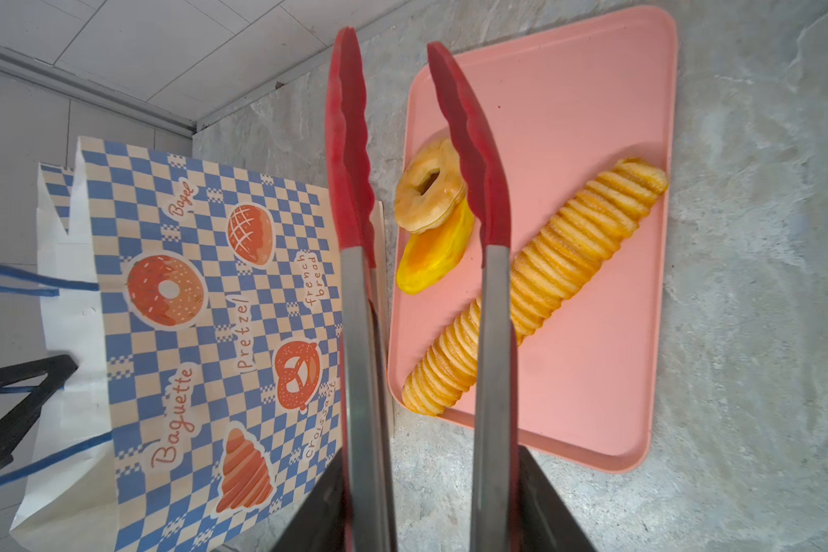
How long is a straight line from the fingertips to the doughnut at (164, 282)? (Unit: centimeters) About 22.4 centimeters.
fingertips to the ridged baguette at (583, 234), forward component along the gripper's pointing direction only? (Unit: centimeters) The ridged baguette at (583, 234): 21.3 centimeters.
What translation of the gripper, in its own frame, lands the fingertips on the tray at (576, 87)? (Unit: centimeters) The TCP reaches the tray at (576, 87) after a tool-frame translation of 13.4 centimeters right, 8.3 centimeters up and 30.5 centimeters forward.
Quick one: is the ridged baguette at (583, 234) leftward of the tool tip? no
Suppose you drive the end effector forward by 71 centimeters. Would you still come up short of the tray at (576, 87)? no
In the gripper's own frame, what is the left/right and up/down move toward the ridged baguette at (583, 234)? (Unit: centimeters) Shift 12.6 centimeters right and 2.2 centimeters down.
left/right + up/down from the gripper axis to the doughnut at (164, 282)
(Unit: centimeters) Move the gripper 17.8 centimeters left and 2.3 centimeters down.
